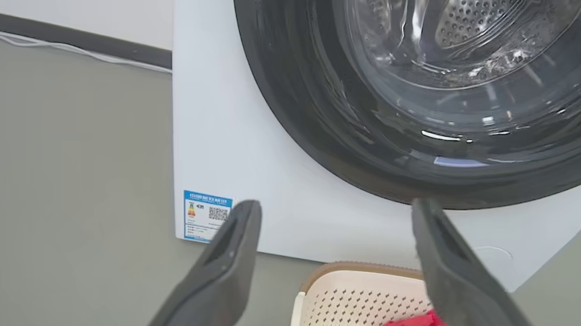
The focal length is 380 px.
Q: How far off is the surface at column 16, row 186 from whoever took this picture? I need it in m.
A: 0.642
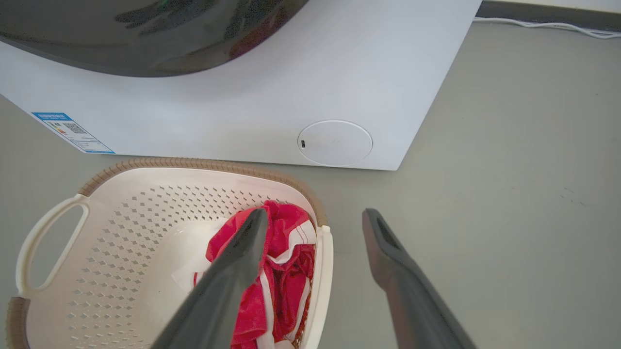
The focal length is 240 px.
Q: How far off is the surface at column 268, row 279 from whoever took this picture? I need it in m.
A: 0.238
